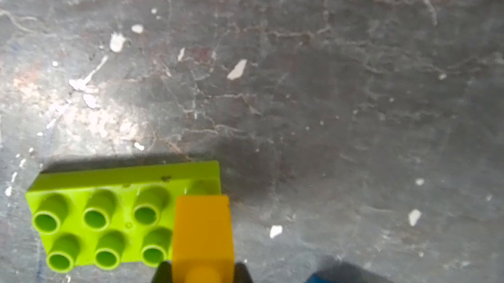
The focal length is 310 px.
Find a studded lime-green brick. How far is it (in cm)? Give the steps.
Location: (104, 212)
Endpoints: (121, 168), (128, 261)
Span in pixels = sqrt((128 - 121)^2 + (261 - 168)^2) = 93 px
True span ≈ 3.1 cm
Depth = focal length * true span / span in pixels = 310 * 3.1 / 93 = 10.3 cm
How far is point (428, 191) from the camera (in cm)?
11.1
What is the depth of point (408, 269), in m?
0.125
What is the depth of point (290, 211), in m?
0.115
